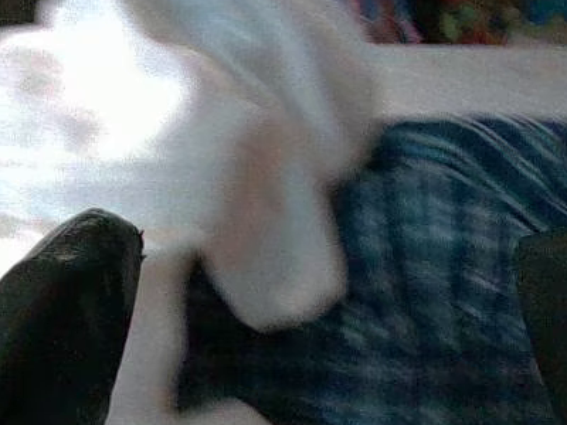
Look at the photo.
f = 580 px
Could you estimate how far point 403,279 is from the camera? Tell me briefly.
It's about 17.6cm away.

Please report the distance between the lens and point 230,101. Tell me briefly.
Roughly 14.0cm from the viewpoint.

From the camera, how far is point 315,339? Tell me briefly.
That's 17.2cm.

Does point 417,369 sit beyond the 10cm mark from the camera? Write 1 for yes and 0 for no.
1

What's the distance to point 70,142 from the camera position? Tell me briefly.
Roughly 13.8cm from the viewpoint.

